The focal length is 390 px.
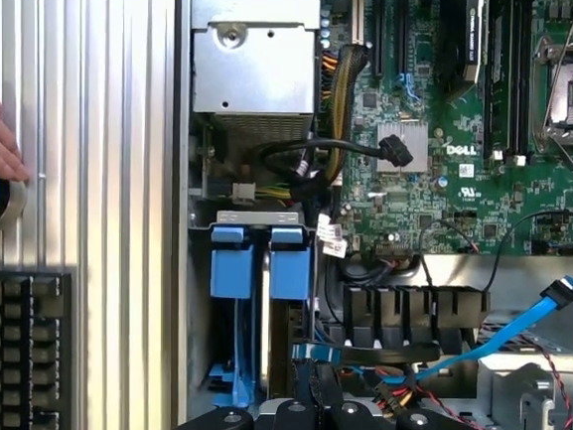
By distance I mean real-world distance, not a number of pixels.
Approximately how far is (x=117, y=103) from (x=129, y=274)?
0.17 meters

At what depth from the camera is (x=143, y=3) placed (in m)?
0.38

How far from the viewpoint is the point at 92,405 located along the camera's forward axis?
0.37 metres

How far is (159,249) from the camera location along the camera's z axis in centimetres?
37.4

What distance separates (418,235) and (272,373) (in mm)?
197

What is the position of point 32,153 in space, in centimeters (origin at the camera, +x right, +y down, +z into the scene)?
(-24.6, -5.9, 37.4)

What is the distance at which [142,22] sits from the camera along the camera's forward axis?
0.38 m

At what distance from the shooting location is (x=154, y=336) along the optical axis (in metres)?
0.37

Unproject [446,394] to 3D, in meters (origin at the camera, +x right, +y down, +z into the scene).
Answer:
(0.112, 0.126, 0.269)

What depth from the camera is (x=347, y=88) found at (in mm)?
270

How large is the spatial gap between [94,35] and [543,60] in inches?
16.38

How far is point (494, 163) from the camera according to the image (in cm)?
35.2

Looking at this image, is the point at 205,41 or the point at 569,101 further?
the point at 569,101

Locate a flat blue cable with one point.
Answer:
(515, 328)

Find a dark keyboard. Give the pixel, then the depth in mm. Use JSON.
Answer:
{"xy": [15, 361], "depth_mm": 333}

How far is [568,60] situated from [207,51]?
13.02 inches

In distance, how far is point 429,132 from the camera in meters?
0.35

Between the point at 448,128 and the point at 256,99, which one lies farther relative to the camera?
the point at 448,128

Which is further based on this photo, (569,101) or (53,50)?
(53,50)
